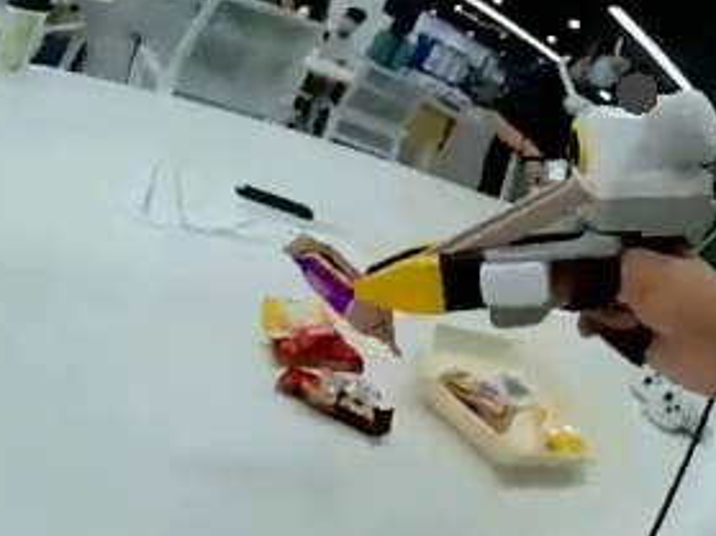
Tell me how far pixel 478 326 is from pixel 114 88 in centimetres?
82.6

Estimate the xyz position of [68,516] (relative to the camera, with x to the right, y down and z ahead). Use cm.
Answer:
(-16.5, 12.6, 24.4)

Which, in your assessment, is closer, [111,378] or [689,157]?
[689,157]

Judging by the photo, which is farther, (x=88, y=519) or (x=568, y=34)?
(x=568, y=34)

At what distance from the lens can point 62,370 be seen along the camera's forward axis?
337mm

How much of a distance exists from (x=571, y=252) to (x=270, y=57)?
5.828ft

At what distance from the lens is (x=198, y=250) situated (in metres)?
0.569

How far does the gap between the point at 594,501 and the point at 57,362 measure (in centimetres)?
47.5

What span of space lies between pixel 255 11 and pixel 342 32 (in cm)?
316.1

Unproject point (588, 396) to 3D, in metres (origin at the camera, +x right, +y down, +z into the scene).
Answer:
(0.299, 0.168, 0.653)

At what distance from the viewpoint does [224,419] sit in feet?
1.211

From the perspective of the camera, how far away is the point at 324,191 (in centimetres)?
92.8

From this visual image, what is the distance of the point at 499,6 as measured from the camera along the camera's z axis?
5087 mm

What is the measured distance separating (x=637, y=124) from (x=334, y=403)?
0.294 metres

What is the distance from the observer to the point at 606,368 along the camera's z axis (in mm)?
770

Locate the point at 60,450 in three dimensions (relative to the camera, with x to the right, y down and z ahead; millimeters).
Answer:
(-185, 101, 280)

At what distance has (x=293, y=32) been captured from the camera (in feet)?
5.766

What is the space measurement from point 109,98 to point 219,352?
68.9 cm

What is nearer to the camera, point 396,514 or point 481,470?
point 396,514

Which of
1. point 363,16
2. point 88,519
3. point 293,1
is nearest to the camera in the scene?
point 88,519

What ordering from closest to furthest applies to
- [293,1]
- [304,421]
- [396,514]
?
[396,514], [304,421], [293,1]

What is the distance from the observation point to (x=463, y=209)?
1.285 m

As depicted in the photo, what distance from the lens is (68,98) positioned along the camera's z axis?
0.809 metres
